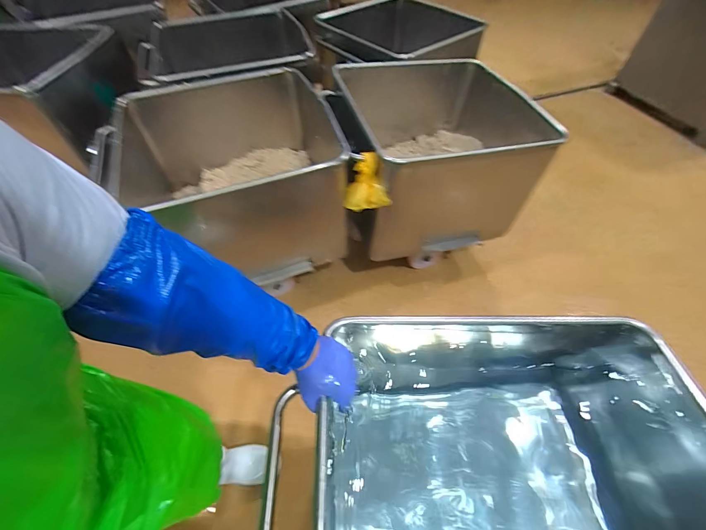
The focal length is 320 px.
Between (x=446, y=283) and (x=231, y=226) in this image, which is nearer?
(x=231, y=226)

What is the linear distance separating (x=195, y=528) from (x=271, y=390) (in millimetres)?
432

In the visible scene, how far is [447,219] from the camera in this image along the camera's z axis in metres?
1.207

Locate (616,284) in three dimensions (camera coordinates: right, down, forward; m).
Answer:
(1.271, 0.095, 1.567)

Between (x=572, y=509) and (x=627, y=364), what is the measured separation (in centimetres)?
32.9

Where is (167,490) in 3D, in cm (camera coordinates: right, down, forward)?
(-31.6, 38.2, 55.2)

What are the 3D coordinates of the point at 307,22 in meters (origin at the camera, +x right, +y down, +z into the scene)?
(-0.211, -1.116, 1.499)

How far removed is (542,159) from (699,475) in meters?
0.906

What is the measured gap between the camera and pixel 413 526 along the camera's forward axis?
65.9cm

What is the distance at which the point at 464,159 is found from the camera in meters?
1.013

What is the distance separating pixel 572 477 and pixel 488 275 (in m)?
1.022

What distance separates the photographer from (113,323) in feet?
0.964

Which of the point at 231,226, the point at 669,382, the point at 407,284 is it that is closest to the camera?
the point at 669,382

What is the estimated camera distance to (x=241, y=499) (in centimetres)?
99.9

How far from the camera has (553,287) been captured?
61.69 inches

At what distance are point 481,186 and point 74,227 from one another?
114.1 cm

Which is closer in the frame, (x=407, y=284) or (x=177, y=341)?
(x=177, y=341)

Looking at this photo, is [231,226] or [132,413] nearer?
[132,413]

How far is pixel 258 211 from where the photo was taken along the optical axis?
3.653 ft

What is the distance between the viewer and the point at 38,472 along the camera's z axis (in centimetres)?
21.6

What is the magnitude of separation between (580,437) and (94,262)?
0.941m

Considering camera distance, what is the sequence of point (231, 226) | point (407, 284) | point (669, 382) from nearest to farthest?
point (669, 382) → point (231, 226) → point (407, 284)

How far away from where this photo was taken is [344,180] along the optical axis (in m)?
1.042
